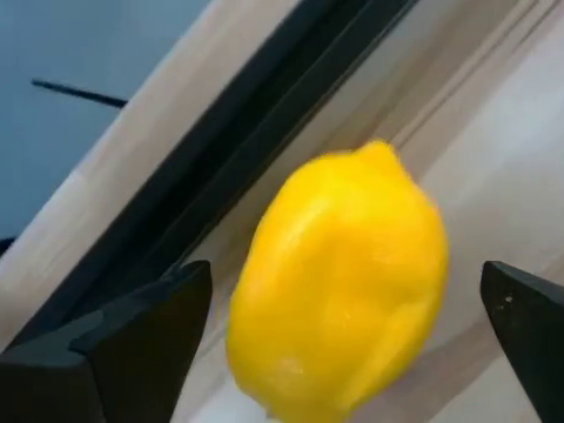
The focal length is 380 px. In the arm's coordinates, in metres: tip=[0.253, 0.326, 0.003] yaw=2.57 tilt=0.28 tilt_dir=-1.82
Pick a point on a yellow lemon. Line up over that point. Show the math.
Yellow lemon: pixel (337, 282)
Spot straight below the gripper: (351, 281)
Offset right in the image ≈ -0.002 m
Offset up in the image ≈ 0.008 m
Image right, in the arm's axes = (cos(yaw), sin(yaw)) = (cos(2.57), sin(2.57)) = (-0.841, 0.541)
Image up, in the arm's axes = (-sin(yaw), cos(yaw)) = (-0.541, -0.841)
Move = offset right × image right + offset up × image up = -0.002 × (-0.841, 0.541) + 0.008 × (-0.541, -0.841) = (-0.003, -0.008) m
Goal = tip + move = (0.253, 0.326) + (-0.003, -0.008) = (0.250, 0.318) m
Distance to move = √((-0.003)² + (-0.008)²) = 0.009 m
Lined up to begin with (within 0.02 m)? 0.009 < 0.02, so yes
